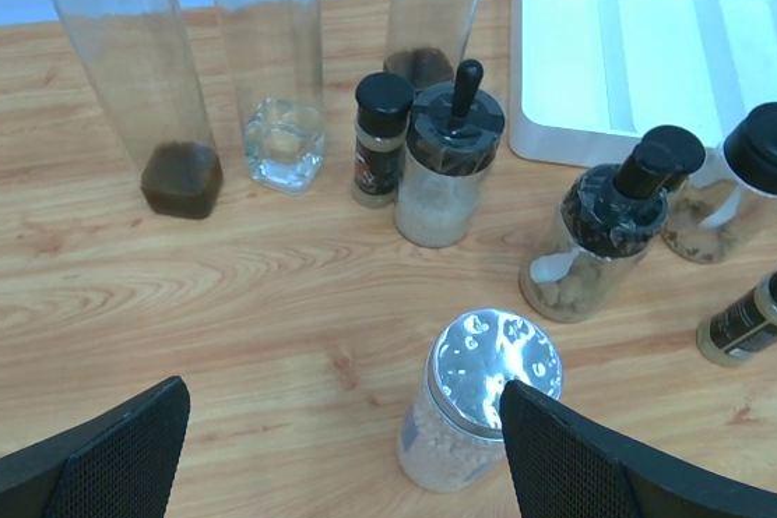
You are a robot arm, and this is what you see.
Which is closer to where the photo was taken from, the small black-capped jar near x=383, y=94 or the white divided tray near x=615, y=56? The small black-capped jar.
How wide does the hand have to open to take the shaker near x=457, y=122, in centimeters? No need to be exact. Roughly 6 cm.
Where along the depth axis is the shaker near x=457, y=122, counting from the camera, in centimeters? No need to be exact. About 35 cm from the camera.
